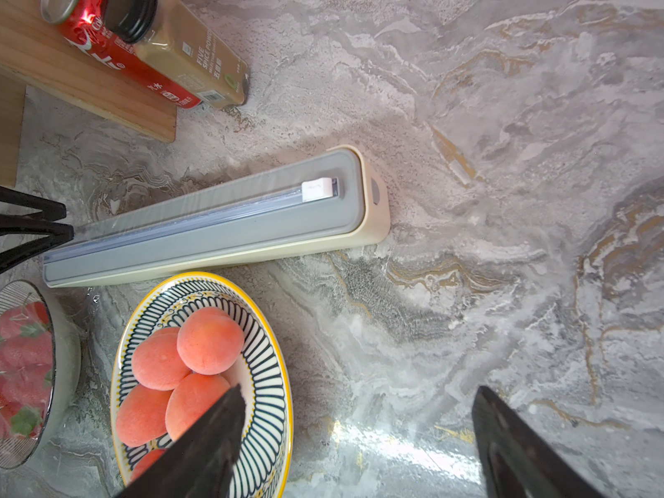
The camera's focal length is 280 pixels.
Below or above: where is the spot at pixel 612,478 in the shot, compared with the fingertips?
Below.
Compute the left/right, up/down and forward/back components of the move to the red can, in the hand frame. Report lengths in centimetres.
20.6 cm to the left, 13.6 cm up and 18.7 cm forward.
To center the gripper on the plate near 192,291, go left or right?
Left.
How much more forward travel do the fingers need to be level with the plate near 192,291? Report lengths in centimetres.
Roughly 15.0 cm.
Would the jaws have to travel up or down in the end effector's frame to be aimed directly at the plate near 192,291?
Down.
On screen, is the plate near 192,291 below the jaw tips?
No.
